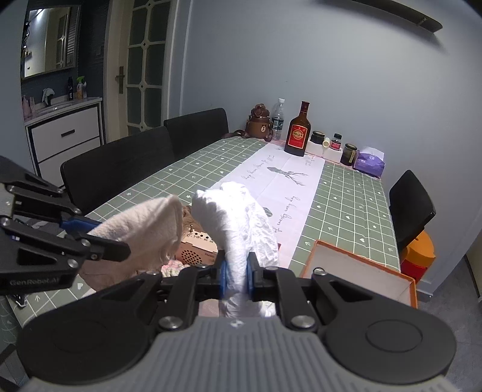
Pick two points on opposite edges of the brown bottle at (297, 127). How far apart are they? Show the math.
Actual size ≈ 9.5 cm
Edge pixels: (289, 125), (310, 130)
Apparent size = √((310 − 289)² + (130 − 125)²) = 22 px
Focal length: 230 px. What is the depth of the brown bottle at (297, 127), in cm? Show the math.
Distance = focal length × actual size ÷ apparent size = 230 × 9.5 ÷ 22 = 99.3 cm
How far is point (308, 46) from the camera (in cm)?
87.1
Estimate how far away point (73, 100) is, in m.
1.566
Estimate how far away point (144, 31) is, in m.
1.267
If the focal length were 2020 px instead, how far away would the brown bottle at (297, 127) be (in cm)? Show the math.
Distance = focal length × actual size ÷ apparent size = 2020 × 9.5 ÷ 22 = 872.3 cm
